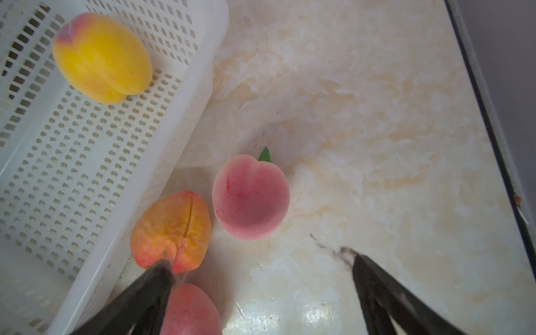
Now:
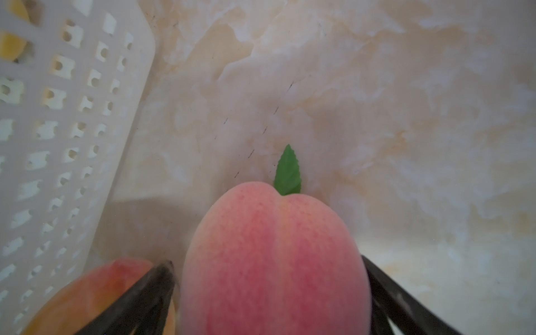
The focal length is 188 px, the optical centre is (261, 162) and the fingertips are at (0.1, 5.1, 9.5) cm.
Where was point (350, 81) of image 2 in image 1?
[305, 114]
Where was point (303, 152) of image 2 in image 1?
[282, 145]
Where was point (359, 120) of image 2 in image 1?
[309, 131]
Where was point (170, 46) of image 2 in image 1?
[217, 91]
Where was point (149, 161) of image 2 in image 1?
[199, 147]
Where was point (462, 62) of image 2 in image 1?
[355, 109]
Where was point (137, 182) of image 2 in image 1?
[191, 158]
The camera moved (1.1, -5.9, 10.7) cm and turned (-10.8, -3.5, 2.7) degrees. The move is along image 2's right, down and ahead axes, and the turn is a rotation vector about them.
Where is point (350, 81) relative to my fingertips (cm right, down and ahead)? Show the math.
Same point in image 1: (305, 114)
Lens distortion: small, but non-square pixels can throw off triangulation
Depth by eye ≈ 11.5 cm
Right of the camera ≈ 5.4 cm
Down from the camera ≈ -4.6 cm
Offset = (right, down, depth) − fingertips = (5.4, -4.6, 11.5) − (0.1, 5.1, 9.5) = (5.3, -9.7, 2.0) cm
Would closing now pinch that exact spot? no
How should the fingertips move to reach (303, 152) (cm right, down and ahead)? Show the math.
Same point in image 1: (282, 145)
Lens distortion: small
Without the rotation = (282, 145) rotated by (10.8, 3.5, -2.7) degrees = (293, 107)
Disparity in y = 107 − 152 = -45 px
Pixels from centre = 107 − 162 = -55 px
Depth = (focal length × move down − pixels from centre × move ahead) / disparity = (188 × (-5.9) − (-55) × 10.7) / (-45) = (-1109.2 − (-588.5)) / (-45) = -520.7 / (-45) = 11.6 cm
Right of the camera = (x − centre x) × depth / focal length = (303 − 261) × 11.6 / 188 = 2.6 cm
Down from the camera = (y − centre y) × depth / focal length = (152 − 162) × 11.6 / 188 = -0.6 cm
Offset = (right, down, depth) − fingertips = (2.6, -0.6, 11.6) − (0.1, 5.1, 9.5) = (2.5, -5.7, 2.1) cm
Would closing now pinch that exact spot? no
